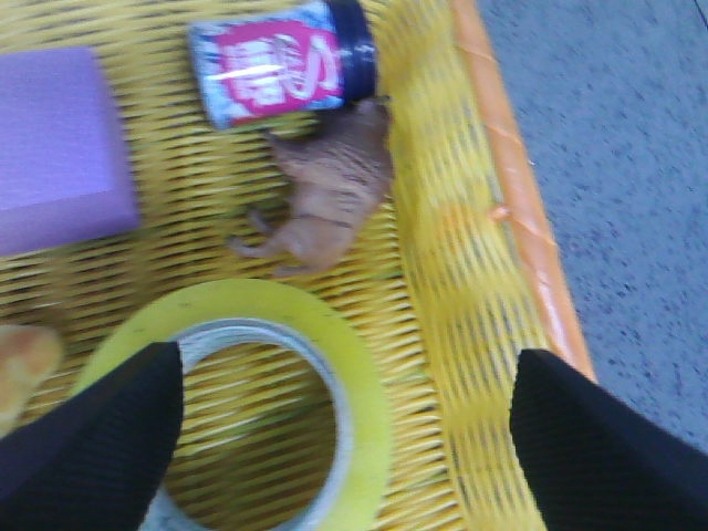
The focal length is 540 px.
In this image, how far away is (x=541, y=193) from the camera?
28.1 centimetres

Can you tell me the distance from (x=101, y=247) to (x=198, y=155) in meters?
0.062

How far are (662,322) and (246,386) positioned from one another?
0.201 meters

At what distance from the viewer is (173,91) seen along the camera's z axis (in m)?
0.268

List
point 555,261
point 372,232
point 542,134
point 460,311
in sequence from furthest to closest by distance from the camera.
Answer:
point 542,134
point 372,232
point 460,311
point 555,261

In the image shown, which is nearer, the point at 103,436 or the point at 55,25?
the point at 103,436

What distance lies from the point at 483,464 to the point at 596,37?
24.3 cm

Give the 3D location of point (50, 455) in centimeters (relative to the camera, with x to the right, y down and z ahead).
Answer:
(-4.0, 2.7, 7.4)

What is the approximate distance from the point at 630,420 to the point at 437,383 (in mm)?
163

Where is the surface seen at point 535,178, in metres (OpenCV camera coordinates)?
(0.096, -0.038, 0.283)

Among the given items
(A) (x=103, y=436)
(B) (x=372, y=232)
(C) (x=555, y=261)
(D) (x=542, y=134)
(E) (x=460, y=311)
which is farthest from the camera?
(D) (x=542, y=134)

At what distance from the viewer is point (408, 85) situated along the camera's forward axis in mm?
259

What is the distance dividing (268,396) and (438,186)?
119 mm

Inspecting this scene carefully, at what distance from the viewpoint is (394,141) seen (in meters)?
0.268

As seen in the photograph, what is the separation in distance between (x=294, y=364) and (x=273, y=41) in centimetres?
14.2

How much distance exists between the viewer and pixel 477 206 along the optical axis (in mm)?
223

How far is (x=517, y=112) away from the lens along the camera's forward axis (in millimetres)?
292

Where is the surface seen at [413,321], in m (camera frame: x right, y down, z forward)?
(0.029, 0.032, 0.252)

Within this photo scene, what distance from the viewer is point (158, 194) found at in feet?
0.844

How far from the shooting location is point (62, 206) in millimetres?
203

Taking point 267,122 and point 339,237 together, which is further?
point 267,122

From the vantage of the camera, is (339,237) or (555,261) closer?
(555,261)

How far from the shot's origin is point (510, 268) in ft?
0.687
